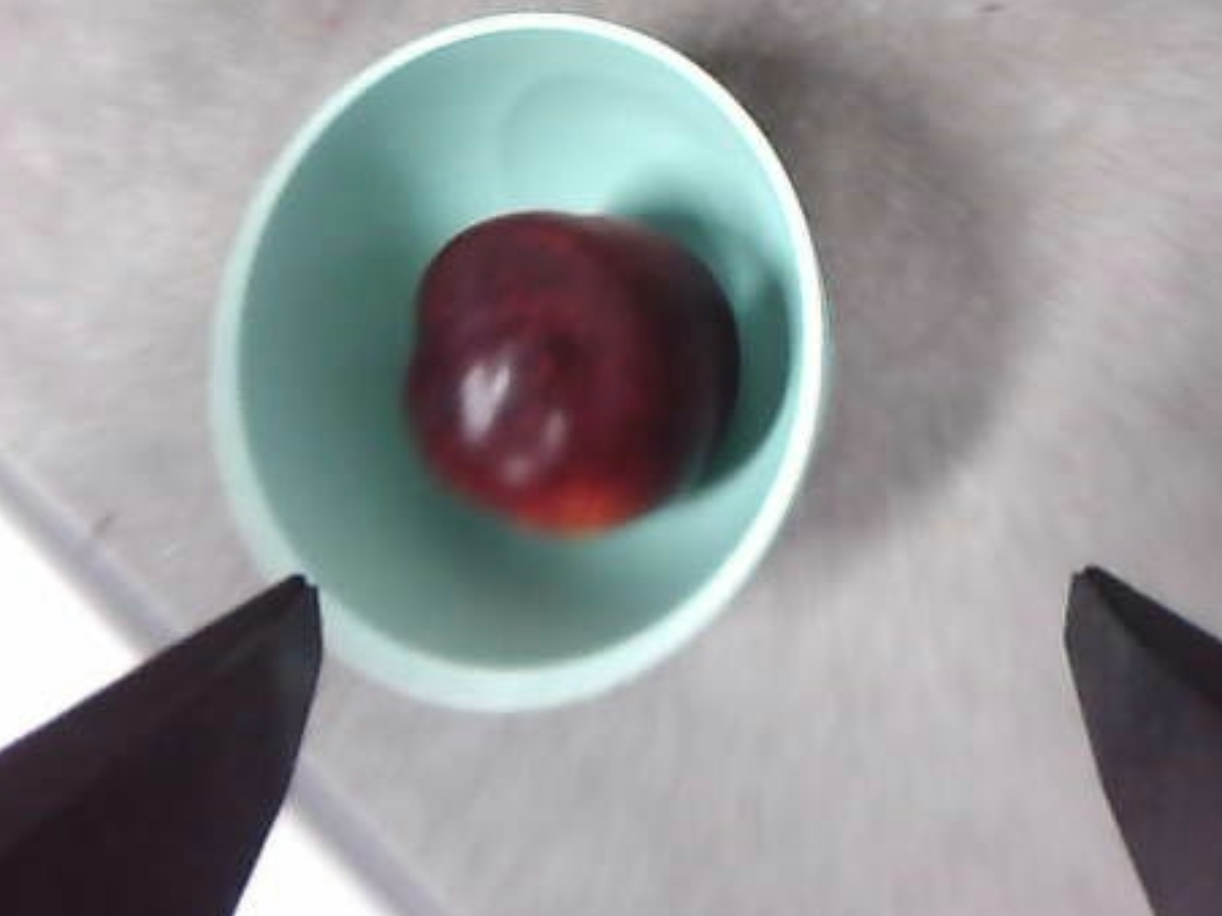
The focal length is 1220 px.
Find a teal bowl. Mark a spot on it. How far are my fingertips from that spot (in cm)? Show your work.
Where the fingertips would meet: at (700, 612), depth ≈ 12.3 cm
Teal bowl: at (491, 117), depth ≈ 25.6 cm
Ahead = object depth - fingertip depth = 25.6 - 12.3 = 13.3 cm
Right of the fingertips ≈ -4.3 cm
Down from the fingertips ≈ -7.2 cm
Straight-line distance = √(ahead² + right² + down²) = √(13.3² + (-4.3)² + (-7.2)²) = 15.7 cm
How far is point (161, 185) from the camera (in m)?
0.32
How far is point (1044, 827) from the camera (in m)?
0.23
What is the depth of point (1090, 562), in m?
0.23
